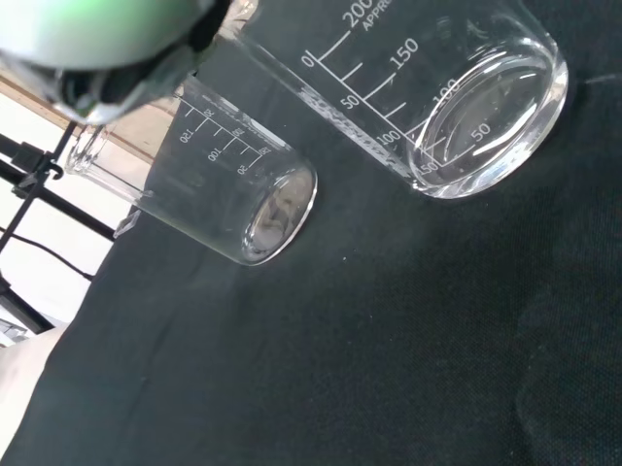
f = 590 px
[request] How far is the spot at pixel x=568, y=130 from me, looking through this camera, in inches?
[reply] 7
[request] How far is the spot at pixel x=101, y=330 from me, looking through this camera, in inches?
[reply] 17
[request] How far is the spot at pixel x=479, y=210 from me, looking through this camera, in inches?
[reply] 7
[request] How far is the spot at pixel x=454, y=86 from me, looking through this camera, in inches?
[reply] 7
[request] How far is the spot at pixel x=598, y=198 from me, looking through this camera, in inches?
[reply] 6
